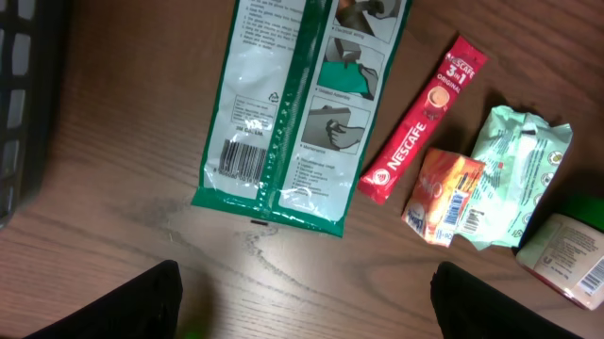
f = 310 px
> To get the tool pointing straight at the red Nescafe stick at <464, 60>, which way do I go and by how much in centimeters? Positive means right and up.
13.6, 4.2
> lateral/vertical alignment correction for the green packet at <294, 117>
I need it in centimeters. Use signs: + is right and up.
-0.8, 0.0
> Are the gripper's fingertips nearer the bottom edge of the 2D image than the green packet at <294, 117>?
yes
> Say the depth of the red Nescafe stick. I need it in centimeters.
25.7
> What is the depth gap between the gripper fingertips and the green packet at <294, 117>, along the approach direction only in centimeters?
17.4
